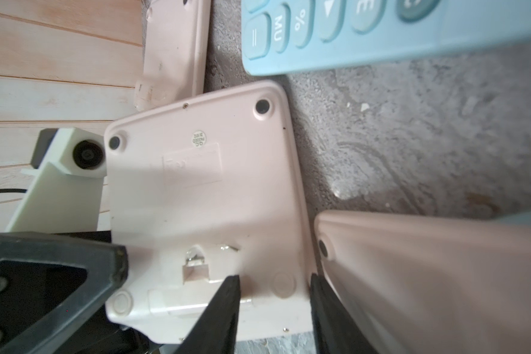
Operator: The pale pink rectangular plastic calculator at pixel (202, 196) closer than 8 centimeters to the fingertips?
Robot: yes
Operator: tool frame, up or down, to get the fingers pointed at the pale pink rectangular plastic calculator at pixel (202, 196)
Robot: up
